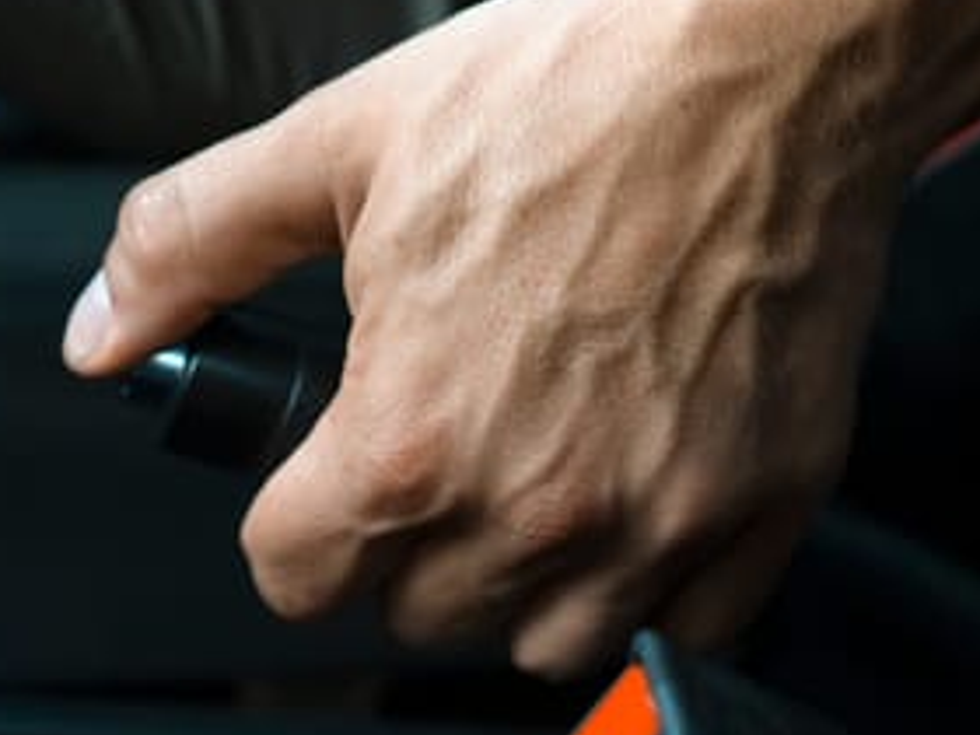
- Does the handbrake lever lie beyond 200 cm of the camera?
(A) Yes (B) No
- B
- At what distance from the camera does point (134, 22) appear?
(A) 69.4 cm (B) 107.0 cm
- A
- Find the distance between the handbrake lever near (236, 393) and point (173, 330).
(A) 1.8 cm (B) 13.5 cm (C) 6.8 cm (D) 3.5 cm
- A
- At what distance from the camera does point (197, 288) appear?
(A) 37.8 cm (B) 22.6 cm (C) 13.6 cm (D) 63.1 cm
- D
